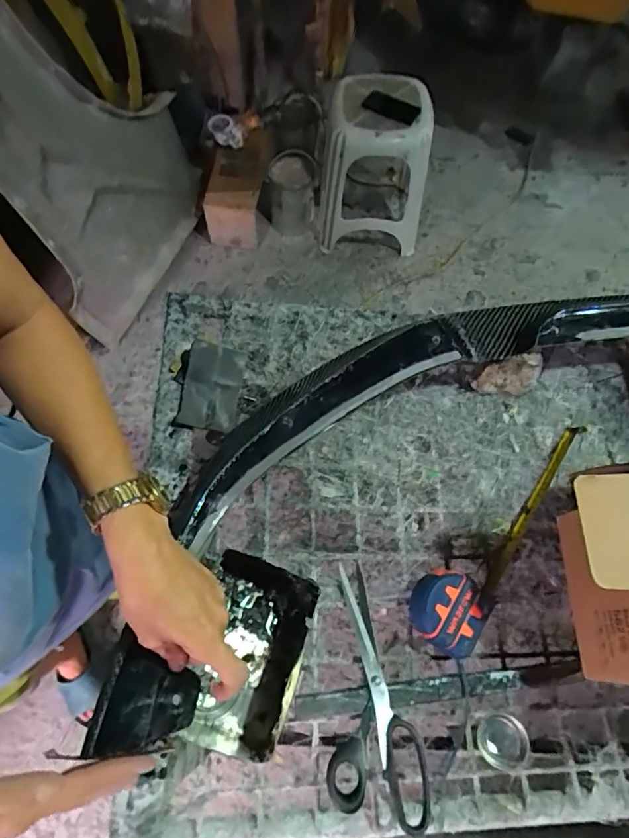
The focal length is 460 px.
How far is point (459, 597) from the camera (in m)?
0.533
